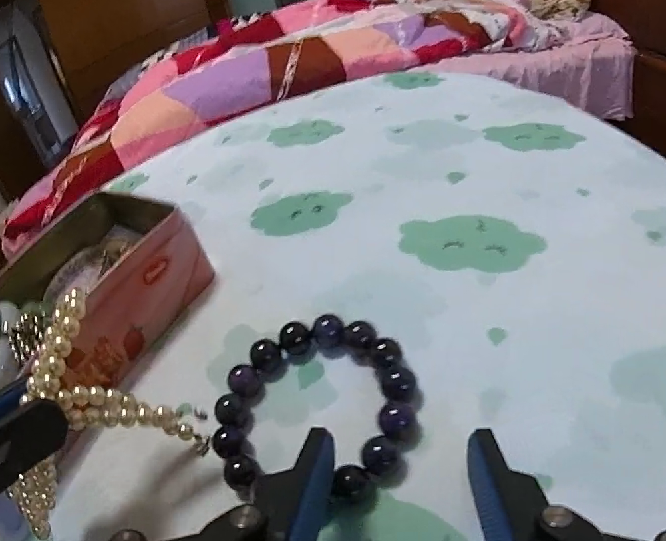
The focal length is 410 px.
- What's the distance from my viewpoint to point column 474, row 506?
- Close to 4.1 in.
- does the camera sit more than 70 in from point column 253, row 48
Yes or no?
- no
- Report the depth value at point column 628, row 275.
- I'd say 5.8 in.
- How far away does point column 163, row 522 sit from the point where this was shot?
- 4.9 in or so.
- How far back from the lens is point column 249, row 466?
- Its depth is about 5.1 in.
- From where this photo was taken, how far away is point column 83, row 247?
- 11.4 in from the camera.
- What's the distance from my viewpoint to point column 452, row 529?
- Approximately 3.9 in.
